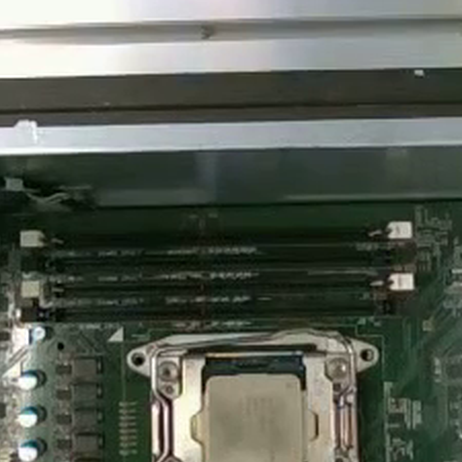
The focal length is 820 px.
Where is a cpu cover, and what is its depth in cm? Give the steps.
Location: (165, 438)
Opposite edges: (152, 424), (358, 424)
Size in the image = 358 - 152 = 206 px
Actual size ≈ 8.3 cm
Depth = focal length · actual size / size in the image = 820 · 8.3 / 206 = 33.0 cm
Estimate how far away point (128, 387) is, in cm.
33.6
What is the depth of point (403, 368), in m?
0.33
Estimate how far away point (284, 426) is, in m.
0.33
